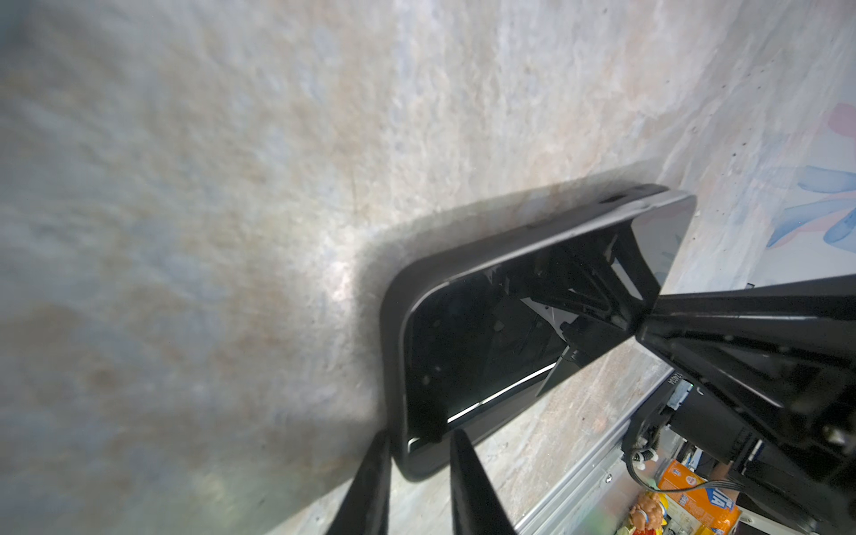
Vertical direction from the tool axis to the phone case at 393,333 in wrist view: up
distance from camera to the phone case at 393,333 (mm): 69
